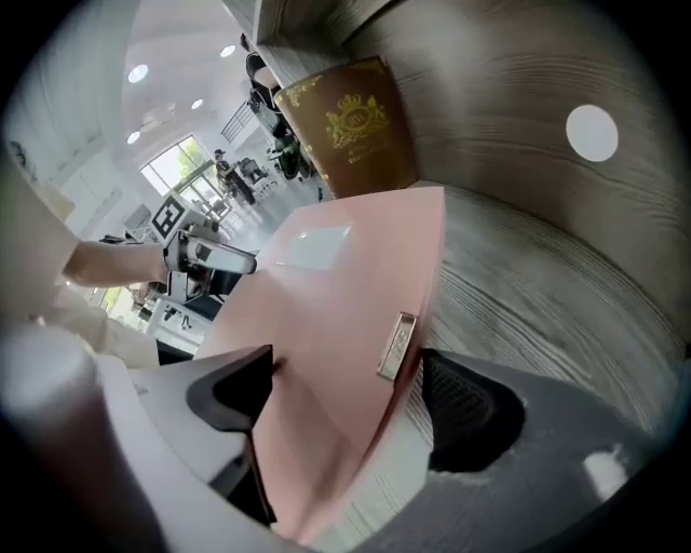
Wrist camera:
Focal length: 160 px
Is distance camera to the brown book seen at [351, 124] smaller than 42 cm? (Y/N) Y
The point at [253, 165] is how far from the camera? The range from the camera to the point at [253, 165] is 335.7 cm.
Measure the point at [430, 151] to the brown book seen at [351, 124], straight line. The brown book seen at [351, 124] lies at a distance from the point at [430, 151] of about 12.8 cm.
Distance of the point at [392, 133] from the lens? From where the picture was taken, the point at [392, 133] is about 20.5 cm away.
What's nearer the camera in this picture, the point at [302, 135] or the point at [351, 172]? Between the point at [302, 135] and the point at [351, 172], the one closer to the camera is the point at [302, 135].
How far from the camera would you say the point at [434, 131] is? The camera depth at the point at [434, 131] is 17.1 cm.
Depth estimate for the point at [430, 151], please. As far as I can tell, the point at [430, 151] is 20.5 cm from the camera.
